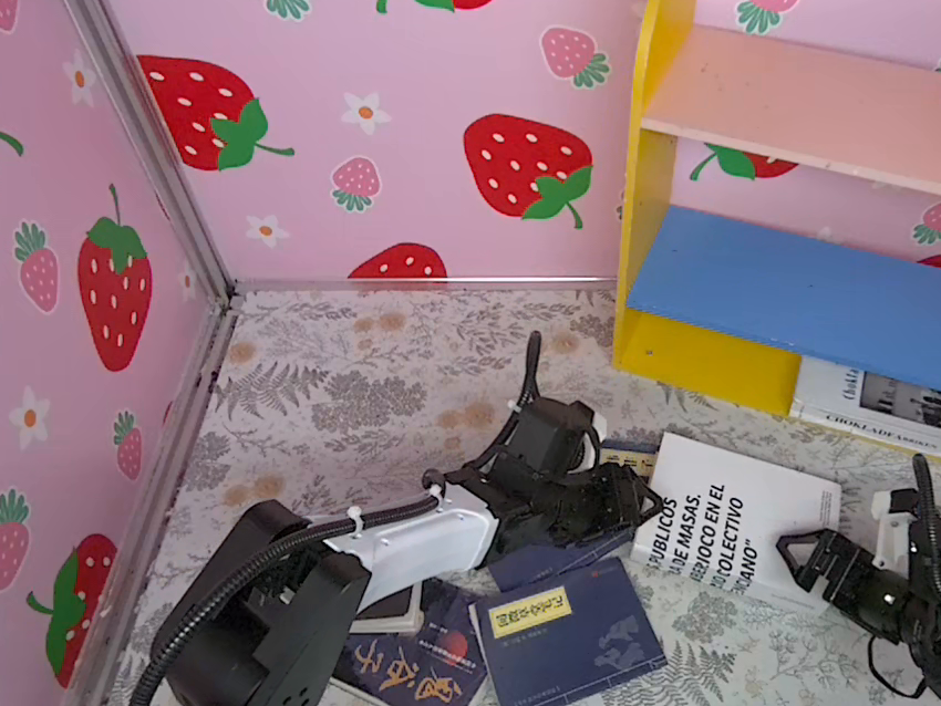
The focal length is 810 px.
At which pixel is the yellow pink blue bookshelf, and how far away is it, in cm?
(724, 301), 103.8 cm
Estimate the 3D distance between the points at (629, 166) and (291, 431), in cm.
56.7
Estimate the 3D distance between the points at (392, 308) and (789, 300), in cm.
57.9
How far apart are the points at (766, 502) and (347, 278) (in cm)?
73.3
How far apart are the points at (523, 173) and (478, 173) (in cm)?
6.2
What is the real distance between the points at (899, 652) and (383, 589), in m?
0.611
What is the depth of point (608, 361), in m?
1.148
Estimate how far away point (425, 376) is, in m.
1.136
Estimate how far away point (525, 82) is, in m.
1.031
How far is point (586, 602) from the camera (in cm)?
91.0
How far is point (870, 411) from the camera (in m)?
1.036
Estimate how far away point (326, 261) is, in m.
1.253
